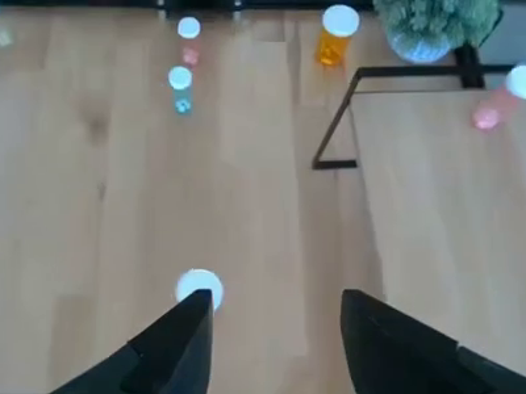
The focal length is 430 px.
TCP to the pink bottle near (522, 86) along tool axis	26.3 cm
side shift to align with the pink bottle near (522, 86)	22.2 cm to the right
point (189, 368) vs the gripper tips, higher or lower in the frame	lower
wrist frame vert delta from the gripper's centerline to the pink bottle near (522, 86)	4.9 cm up
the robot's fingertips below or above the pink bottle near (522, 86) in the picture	below
